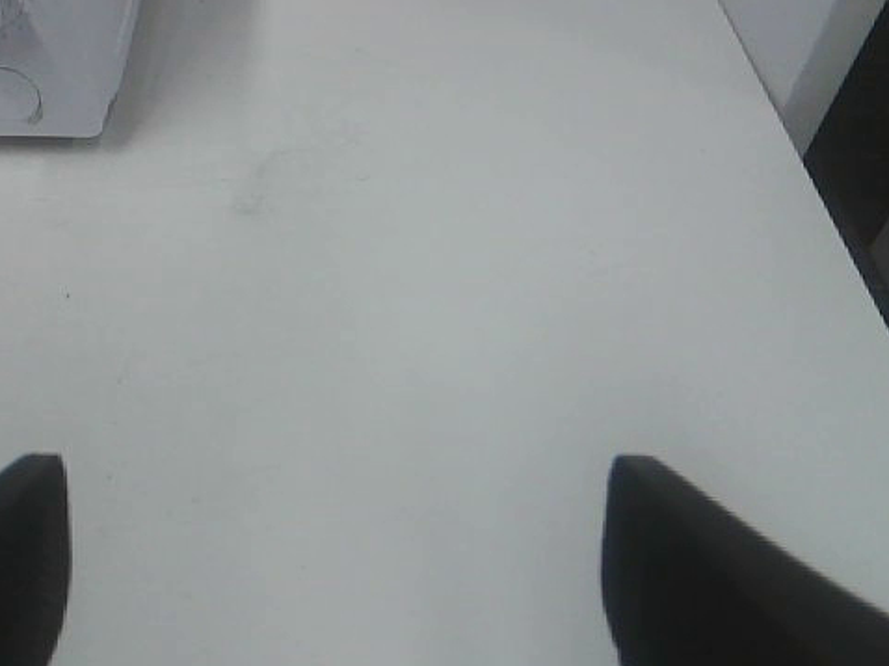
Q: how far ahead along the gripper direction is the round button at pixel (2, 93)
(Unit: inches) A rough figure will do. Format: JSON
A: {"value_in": 16}
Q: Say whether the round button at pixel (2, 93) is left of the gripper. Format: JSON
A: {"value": true}
